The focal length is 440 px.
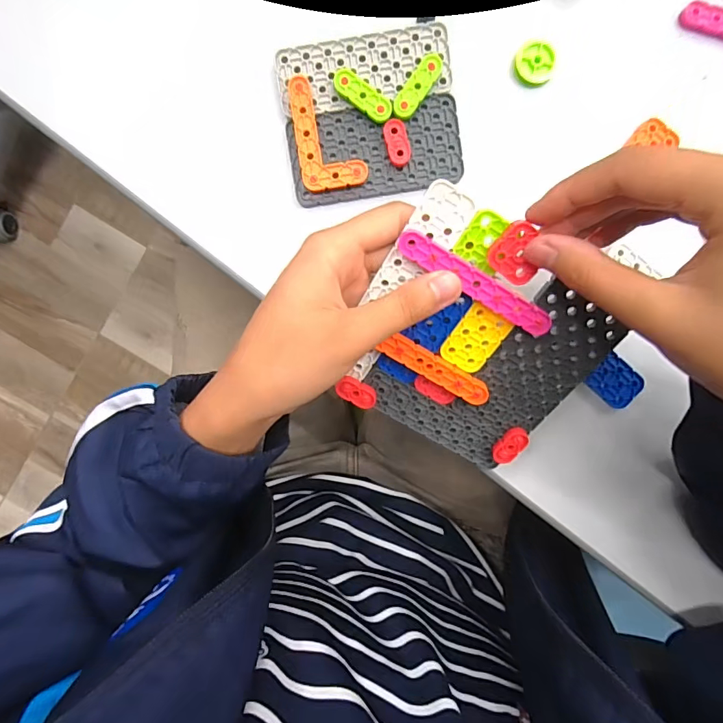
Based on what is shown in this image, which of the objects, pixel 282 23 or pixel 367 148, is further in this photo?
pixel 282 23

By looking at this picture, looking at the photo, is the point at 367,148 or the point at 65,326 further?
the point at 65,326

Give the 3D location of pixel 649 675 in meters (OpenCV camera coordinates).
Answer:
(0.170, 0.185, 0.259)

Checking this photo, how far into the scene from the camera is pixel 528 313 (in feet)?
0.723

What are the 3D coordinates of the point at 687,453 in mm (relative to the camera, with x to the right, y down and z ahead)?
(162, 46, 219)

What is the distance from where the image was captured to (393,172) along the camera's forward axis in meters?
0.259

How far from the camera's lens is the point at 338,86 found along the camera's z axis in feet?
0.814

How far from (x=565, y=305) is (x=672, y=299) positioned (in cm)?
6.3

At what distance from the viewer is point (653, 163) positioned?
6.23 inches

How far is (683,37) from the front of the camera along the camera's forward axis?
0.254m

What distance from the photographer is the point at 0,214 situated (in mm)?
812

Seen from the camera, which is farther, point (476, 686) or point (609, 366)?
point (609, 366)

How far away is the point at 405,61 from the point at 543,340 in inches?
6.96

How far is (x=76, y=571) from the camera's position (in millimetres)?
238

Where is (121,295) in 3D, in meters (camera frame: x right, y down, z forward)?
(-0.480, -0.132, 0.880)

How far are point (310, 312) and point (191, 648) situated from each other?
0.436 feet

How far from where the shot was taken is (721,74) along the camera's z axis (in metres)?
0.256

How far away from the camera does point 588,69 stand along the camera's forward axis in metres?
0.254

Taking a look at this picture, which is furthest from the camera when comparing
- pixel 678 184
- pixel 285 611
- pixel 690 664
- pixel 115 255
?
pixel 115 255

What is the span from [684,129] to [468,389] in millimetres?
200

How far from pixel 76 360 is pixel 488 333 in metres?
0.930

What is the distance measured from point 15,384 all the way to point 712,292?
43.93 inches

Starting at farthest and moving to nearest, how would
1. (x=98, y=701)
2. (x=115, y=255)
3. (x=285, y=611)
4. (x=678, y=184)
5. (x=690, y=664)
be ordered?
(x=115, y=255) > (x=690, y=664) > (x=285, y=611) > (x=678, y=184) > (x=98, y=701)
